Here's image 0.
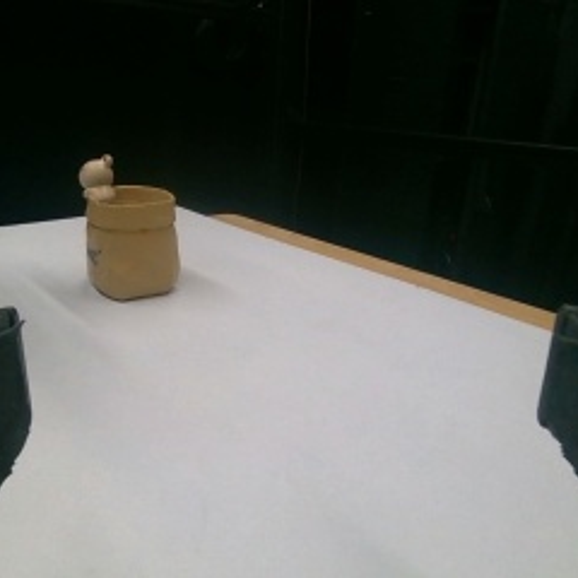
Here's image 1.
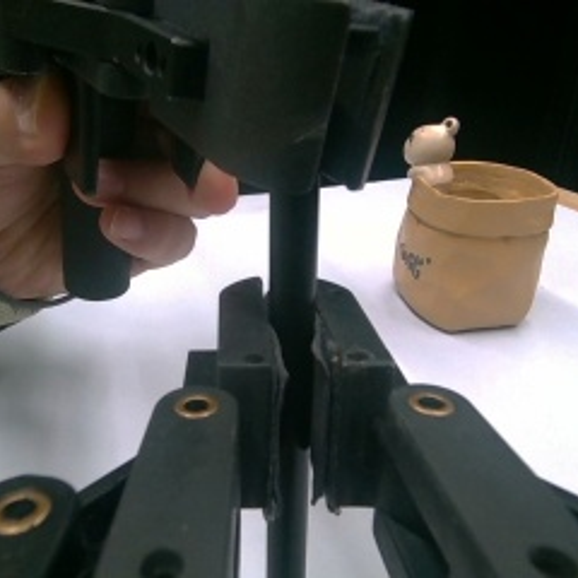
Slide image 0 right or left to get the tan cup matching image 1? Right.
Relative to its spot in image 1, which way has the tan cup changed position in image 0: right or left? Left.
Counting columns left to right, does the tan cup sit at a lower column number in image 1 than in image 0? No.
